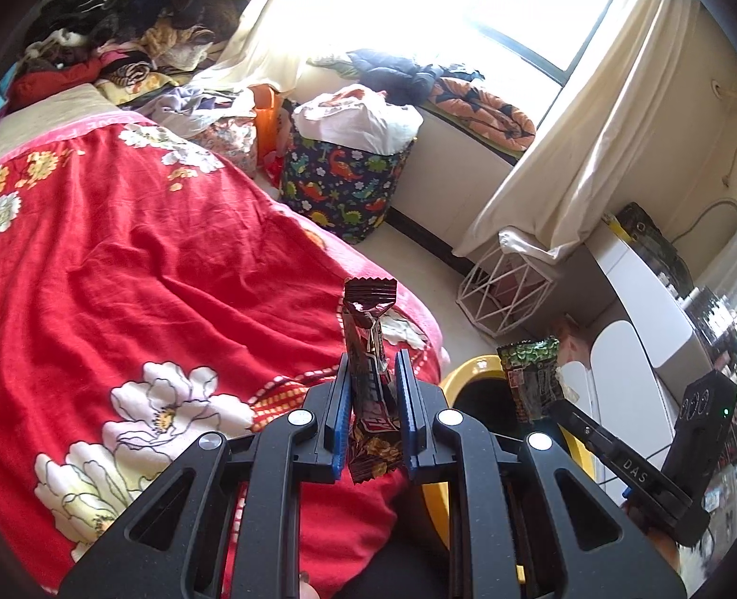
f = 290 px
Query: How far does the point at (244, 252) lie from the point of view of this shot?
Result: The depth is 26.5cm.
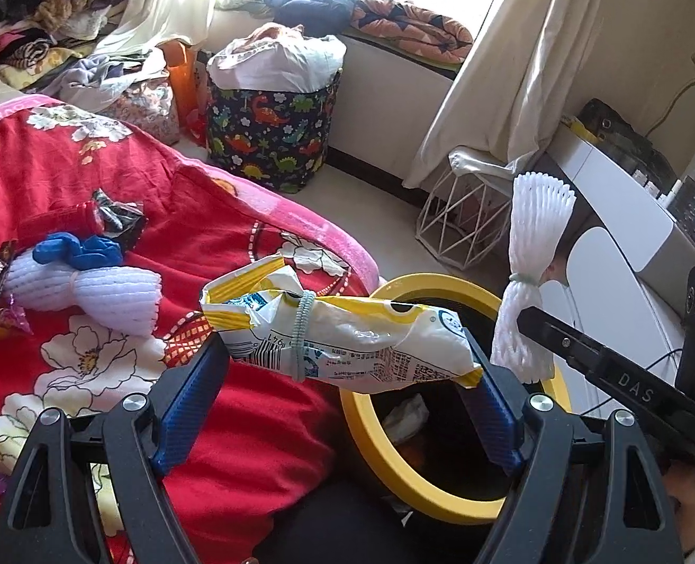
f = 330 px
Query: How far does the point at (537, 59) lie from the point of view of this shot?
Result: The depth is 77.8cm.
